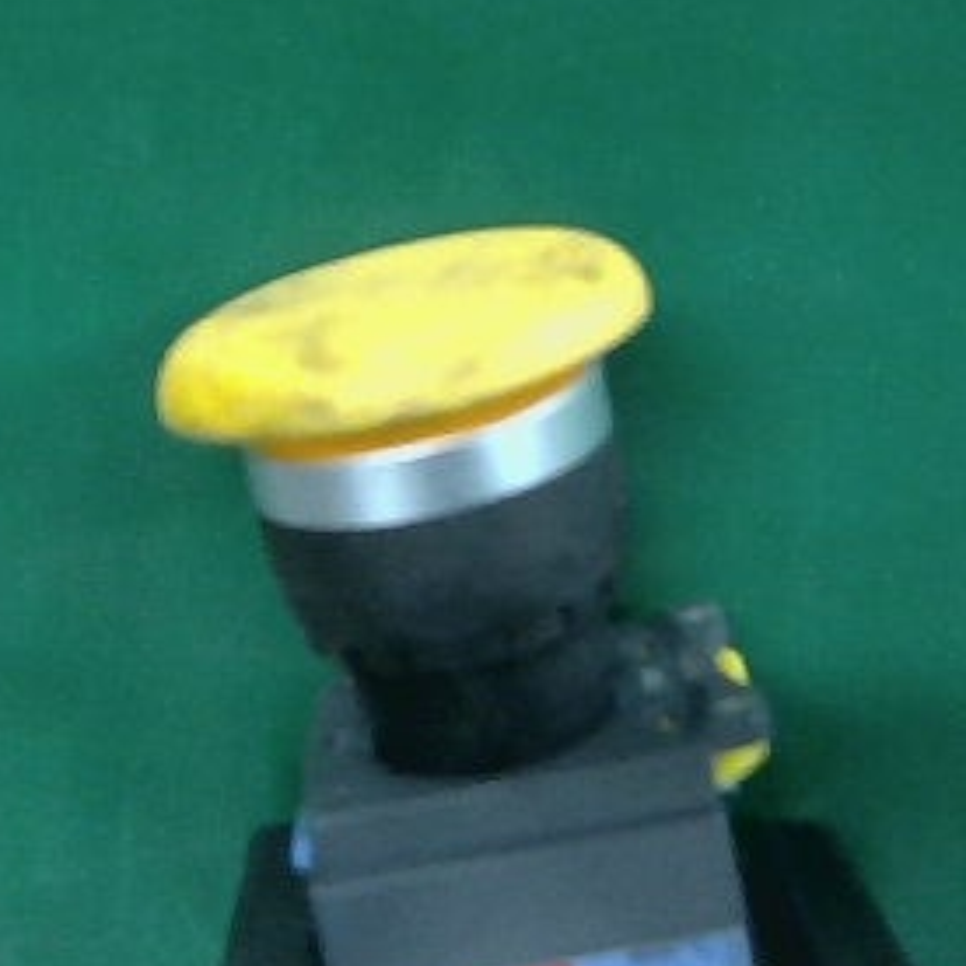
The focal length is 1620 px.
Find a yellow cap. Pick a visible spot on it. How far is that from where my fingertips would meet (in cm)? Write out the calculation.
Where the fingertips would meet: pixel (546, 933), depth ≈ 16.0 cm
Yellow cap: pixel (397, 344), depth ≈ 11.8 cm
Ahead = object depth - fingertip depth = 11.8 - 16.0 = -4.2 cm
Right of the fingertips ≈ -1.4 cm
Down from the fingertips ≈ -5.9 cm
Distance = √(ahead² + right² + down²) = √((-4.2)² + (-1.4)² + (-5.9)²) = 7.4 cm
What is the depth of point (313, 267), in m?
0.138
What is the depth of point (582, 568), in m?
0.124
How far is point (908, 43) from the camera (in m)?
0.135
